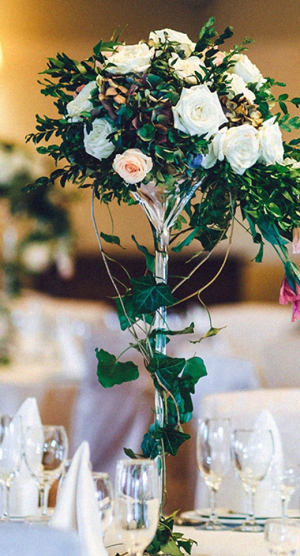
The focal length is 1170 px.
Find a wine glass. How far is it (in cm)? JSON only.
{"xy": [213, 461], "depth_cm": 224.7}
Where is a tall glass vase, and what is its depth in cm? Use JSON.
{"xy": [162, 228], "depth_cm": 197.4}
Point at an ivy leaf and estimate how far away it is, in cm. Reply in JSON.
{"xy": [150, 294], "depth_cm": 189.3}
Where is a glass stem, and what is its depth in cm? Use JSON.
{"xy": [160, 346], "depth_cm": 192.7}
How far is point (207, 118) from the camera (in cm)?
179.9
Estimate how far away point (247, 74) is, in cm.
190.2
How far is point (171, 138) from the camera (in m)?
1.812
